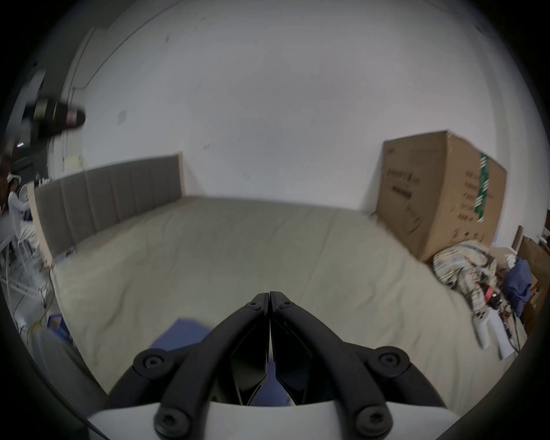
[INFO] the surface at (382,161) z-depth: 89.4 centimeters
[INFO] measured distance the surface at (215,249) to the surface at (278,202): 68.3 centimeters
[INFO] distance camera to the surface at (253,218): 80.1 centimeters
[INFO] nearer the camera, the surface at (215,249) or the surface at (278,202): The surface at (215,249)
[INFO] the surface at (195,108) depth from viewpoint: 104.5 centimeters
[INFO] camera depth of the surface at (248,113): 99.0 centimeters
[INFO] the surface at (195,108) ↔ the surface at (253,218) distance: 106.8 centimeters
